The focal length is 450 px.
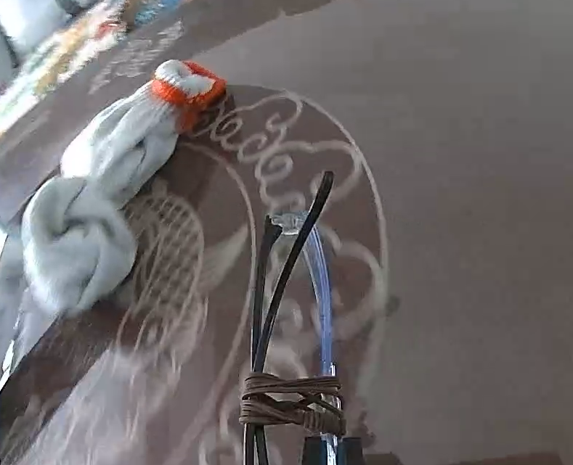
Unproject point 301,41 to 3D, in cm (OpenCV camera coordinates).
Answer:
(0.7, -13.1, 28.5)

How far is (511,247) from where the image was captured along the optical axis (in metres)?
0.148

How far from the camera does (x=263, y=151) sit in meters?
0.234

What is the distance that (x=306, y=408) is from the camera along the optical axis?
12.3 centimetres

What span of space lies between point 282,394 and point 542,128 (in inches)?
6.10

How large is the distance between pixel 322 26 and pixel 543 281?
22.8cm

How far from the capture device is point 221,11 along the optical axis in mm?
381

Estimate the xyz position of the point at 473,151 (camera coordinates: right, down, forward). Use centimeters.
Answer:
(7.8, -3.8, 17.9)

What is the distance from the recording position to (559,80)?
181mm

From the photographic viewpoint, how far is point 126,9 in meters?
0.752

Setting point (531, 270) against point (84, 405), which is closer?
point (531, 270)

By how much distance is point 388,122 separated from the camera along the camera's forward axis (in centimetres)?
20.8

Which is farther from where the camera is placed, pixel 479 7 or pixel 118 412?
pixel 479 7

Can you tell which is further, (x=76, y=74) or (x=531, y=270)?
(x=76, y=74)

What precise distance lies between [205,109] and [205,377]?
179 millimetres

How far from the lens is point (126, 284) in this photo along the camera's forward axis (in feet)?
0.751

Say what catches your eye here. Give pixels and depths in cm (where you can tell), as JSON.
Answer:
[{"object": "knotted white glove", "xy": [103, 209], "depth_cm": 22.1}, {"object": "brown cord", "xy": [292, 408]}]

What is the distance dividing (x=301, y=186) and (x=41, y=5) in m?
1.275
